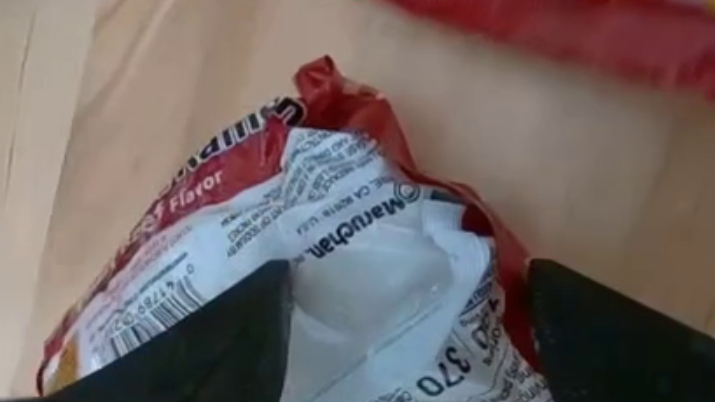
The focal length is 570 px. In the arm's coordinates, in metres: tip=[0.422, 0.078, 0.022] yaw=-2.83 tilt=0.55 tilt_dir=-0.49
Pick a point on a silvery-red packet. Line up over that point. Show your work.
Silvery-red packet: pixel (331, 301)
Going straight down, the gripper lands at: (417, 279)
Offset right in the picture ~ -0.013 m
Offset up in the picture ~ -0.003 m
Picture right, in the arm's axes = (cos(yaw), sin(yaw)) = (cos(-2.83), sin(-2.83)) = (-0.952, -0.307)
Picture up, in the arm's axes = (-sin(yaw), cos(yaw)) = (0.307, -0.952)
Move = offset right * picture right + offset up * picture up = -0.013 * (-0.952, -0.307) + (-0.003) * (0.307, -0.952) = (0.011, 0.007) m
Target = tip + move = (0.422, 0.078) + (0.011, 0.007) = (0.433, 0.085) m
Length of the move = sqrt(0.011**2 + 0.007**2) = 0.013 m
Lined up already (within 0.02 m)? 0.013 < 0.02, so yes
